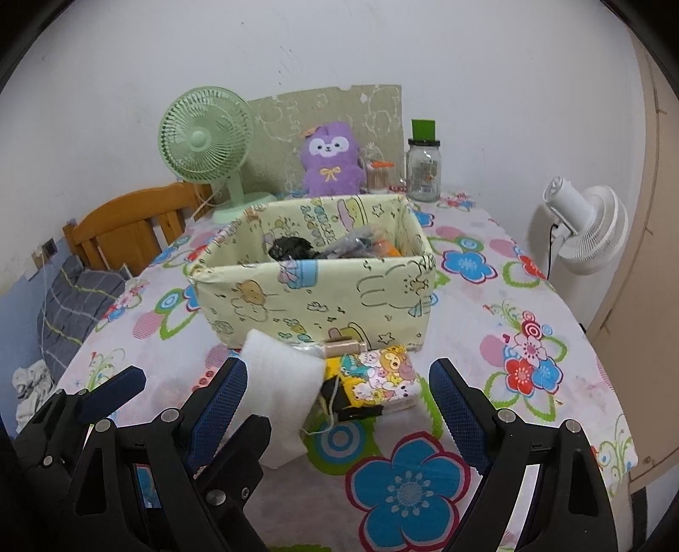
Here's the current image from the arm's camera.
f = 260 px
* **measured depth of the surface at (422, 111):** 52.2 cm
* **measured depth of the surface at (217, 480):** 6.1 cm
* **measured depth of the surface at (334, 508):** 12.8 cm
* **measured depth of the surface at (305, 443):** 17.0 cm
* **measured depth of the surface at (373, 365):** 19.3 cm
* **measured depth of the surface at (307, 143):** 54.4 cm
* **the surface at (415, 353) depth:** 22.7 cm
* **the surface at (305, 443) → the surface at (334, 508) length:** 5.6 cm
